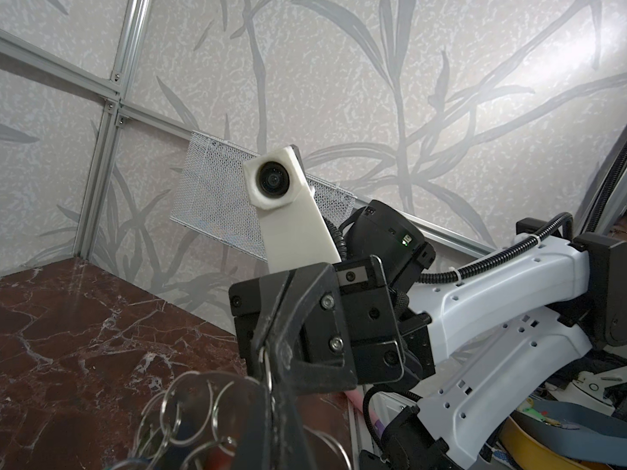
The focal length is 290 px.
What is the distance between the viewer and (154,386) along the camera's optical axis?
16.85 inches

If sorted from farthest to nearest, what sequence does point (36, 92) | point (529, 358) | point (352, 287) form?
point (36, 92), point (529, 358), point (352, 287)

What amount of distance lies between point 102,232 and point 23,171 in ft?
0.77

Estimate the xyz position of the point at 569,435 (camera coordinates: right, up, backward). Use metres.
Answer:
(0.453, -0.339, -0.596)

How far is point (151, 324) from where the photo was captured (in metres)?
0.55

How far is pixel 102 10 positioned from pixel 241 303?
0.72 metres

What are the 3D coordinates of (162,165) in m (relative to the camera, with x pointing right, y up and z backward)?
(-0.376, 0.160, -0.674)

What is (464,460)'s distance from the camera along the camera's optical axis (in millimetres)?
349

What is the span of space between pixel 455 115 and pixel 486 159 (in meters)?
0.10

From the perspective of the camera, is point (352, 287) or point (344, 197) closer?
point (352, 287)

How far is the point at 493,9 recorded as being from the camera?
61.6cm

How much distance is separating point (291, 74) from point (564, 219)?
529 millimetres

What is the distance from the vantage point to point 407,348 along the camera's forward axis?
277mm

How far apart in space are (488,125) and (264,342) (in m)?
0.69

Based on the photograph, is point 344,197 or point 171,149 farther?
point 171,149

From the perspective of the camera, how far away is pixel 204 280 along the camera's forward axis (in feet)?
2.32

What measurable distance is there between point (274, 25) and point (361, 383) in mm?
692

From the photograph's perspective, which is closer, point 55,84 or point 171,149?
point 55,84

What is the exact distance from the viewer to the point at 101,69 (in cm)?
59.0

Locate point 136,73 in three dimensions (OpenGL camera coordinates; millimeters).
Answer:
(-429, 365, -647)

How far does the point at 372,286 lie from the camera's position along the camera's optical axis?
7.42 inches

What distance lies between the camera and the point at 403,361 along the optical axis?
0.570ft

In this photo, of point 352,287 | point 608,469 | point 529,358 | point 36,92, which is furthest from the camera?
point 608,469
